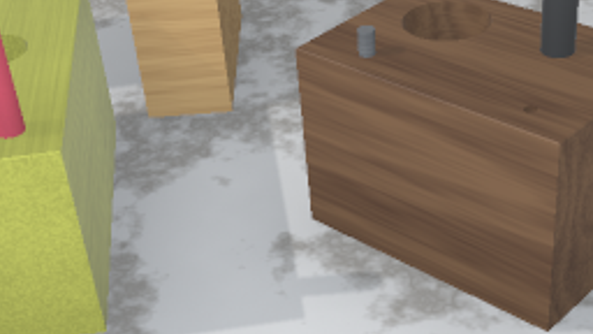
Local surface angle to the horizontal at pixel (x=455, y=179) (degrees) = 90
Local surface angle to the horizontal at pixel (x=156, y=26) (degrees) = 90
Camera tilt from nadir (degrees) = 58
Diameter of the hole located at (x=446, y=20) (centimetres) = 3.0
